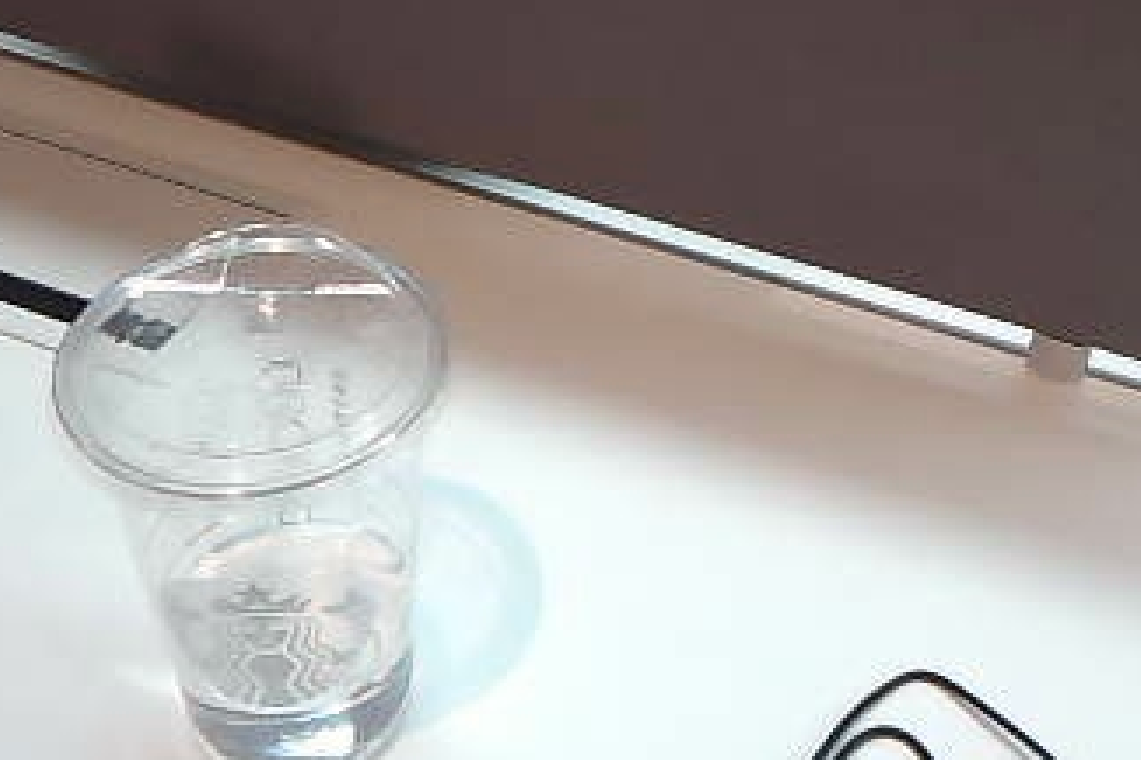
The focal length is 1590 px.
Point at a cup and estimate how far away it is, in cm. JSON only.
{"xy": [246, 387], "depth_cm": 38.7}
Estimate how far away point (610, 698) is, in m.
0.495
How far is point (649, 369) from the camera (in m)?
0.611
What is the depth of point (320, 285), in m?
0.412
